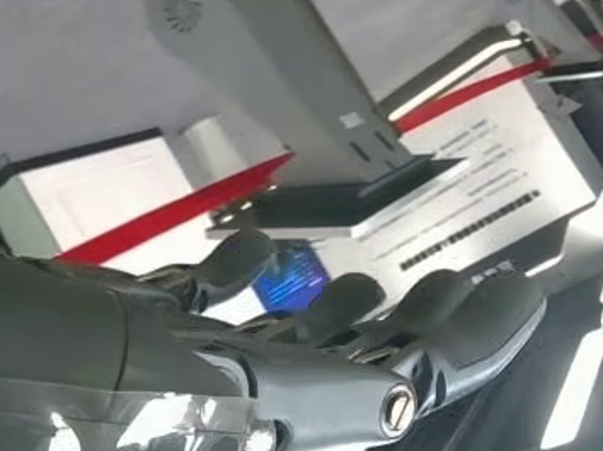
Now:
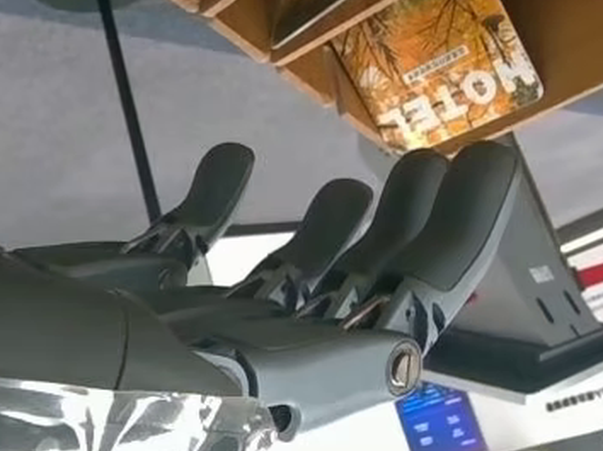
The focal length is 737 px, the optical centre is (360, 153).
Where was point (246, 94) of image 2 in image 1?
[27, 6]
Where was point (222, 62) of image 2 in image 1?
out of view
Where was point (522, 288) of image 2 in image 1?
[335, 136]
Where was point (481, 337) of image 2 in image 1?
[306, 189]
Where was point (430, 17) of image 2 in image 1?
out of view
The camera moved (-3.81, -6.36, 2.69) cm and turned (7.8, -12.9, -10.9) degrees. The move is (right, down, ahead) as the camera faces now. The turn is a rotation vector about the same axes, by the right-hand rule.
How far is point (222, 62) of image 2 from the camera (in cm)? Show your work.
Same point in image 1: out of view, so can't triangulate
Depth by eye ≈ 189.4 cm
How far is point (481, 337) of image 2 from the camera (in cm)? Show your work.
Same point in image 1: (306, 189)
Lens distortion: small
With the camera's turn undone = (306, 189) rotated by (-7.8, 12.9, 10.9) degrees = (457, 296)
Shift in y = 296 − 337 = -41 px
Pixels from centre = 296 − 153 = 143 px
Depth = (focal length × move down − pixels from centre × move ahead) / shift = (737 × (-6.36) − 143 × 2.69) / (-41) = (-4687.32 − 384.67) / (-41) = -5071.99 / (-41) = 123.7 cm
